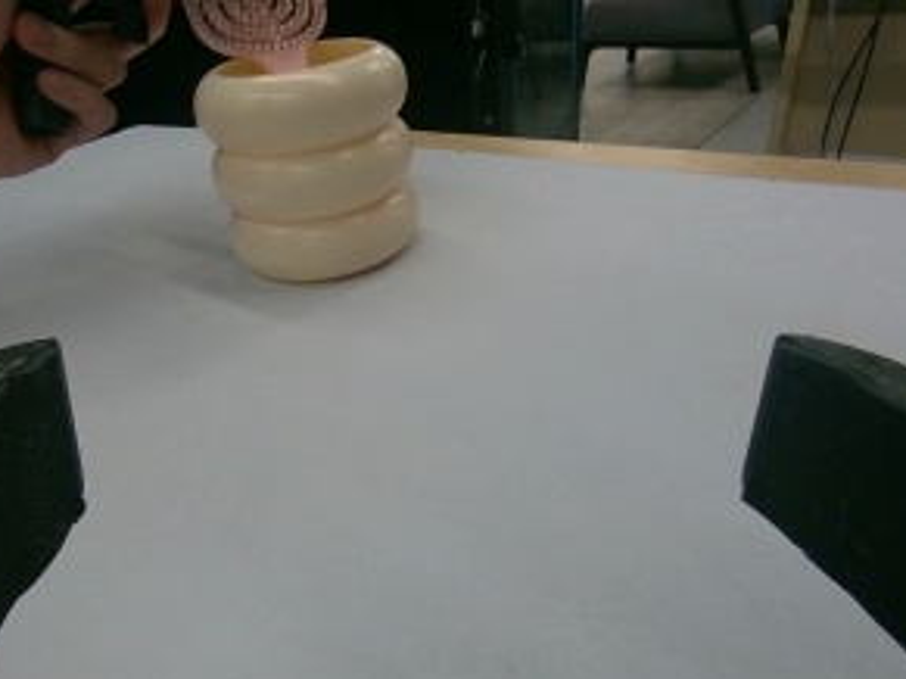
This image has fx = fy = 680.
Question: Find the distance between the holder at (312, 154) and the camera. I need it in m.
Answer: 0.306m.

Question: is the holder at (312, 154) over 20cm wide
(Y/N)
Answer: N.

